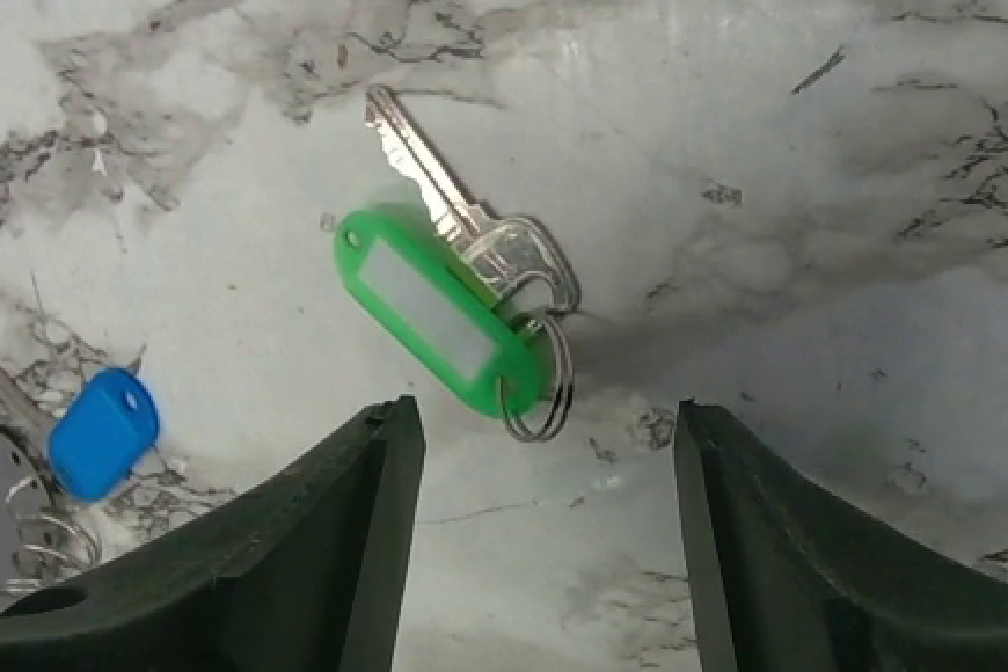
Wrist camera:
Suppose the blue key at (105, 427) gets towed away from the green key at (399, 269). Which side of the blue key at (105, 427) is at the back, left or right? right
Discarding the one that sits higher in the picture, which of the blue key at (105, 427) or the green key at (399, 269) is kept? the blue key
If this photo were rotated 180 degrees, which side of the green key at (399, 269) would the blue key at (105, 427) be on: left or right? right
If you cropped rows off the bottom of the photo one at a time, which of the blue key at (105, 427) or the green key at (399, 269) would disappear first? the blue key
